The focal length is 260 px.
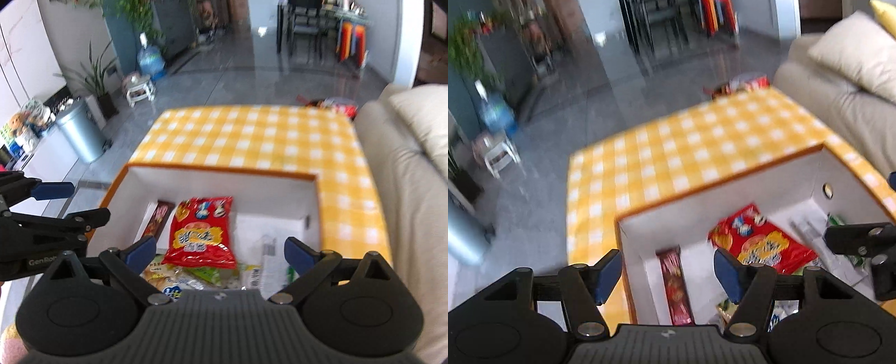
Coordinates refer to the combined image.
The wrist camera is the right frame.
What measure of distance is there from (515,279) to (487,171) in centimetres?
204.0

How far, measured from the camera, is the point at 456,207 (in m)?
0.88

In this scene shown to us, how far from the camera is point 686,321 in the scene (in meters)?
0.28

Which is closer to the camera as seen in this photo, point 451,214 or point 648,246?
point 648,246

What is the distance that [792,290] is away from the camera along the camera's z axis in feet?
0.28

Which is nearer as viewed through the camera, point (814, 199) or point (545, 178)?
point (814, 199)

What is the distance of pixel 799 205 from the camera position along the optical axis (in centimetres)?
37.2

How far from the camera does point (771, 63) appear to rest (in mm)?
1790

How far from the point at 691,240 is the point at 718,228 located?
0.07 metres

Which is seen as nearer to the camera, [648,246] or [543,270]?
[648,246]

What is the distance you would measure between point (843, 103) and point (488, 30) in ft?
10.01

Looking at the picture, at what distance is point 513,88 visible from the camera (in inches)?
88.74

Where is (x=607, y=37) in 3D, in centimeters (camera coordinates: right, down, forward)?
(-108.0, -246.0, 380.0)

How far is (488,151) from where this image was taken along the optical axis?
145.0 cm

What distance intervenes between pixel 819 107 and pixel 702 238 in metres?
0.59

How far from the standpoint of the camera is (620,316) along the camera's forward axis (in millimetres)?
311

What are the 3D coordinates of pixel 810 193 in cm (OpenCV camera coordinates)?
(22.0, 1.7, 36.9)
